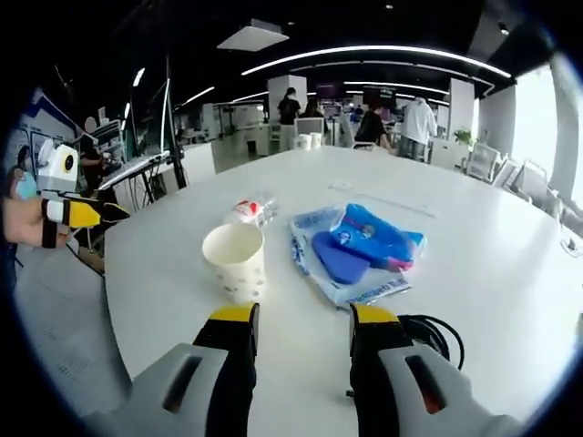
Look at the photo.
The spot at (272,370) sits 14.3 cm from the camera.
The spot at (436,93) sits 346.8 cm from the camera.
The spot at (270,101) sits 485.2 cm from the camera.
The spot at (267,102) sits 495.3 cm from the camera.
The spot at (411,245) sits 24.9 cm from the camera.
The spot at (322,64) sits 410.6 cm from the camera.
